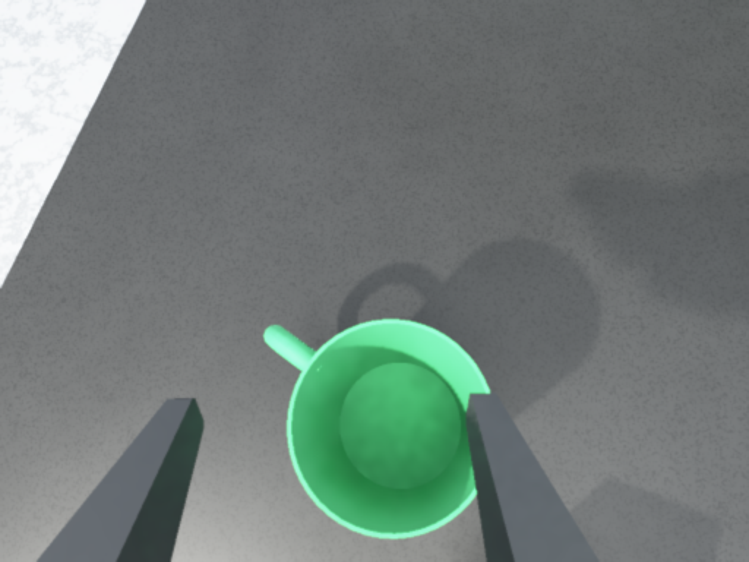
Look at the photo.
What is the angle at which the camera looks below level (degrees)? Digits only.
72
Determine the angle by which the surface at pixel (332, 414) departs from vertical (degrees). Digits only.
6
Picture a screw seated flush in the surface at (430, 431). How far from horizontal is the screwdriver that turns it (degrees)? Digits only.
90
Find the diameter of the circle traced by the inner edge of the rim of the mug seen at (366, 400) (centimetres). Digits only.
7.7
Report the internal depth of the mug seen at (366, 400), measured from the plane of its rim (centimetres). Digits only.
7.7
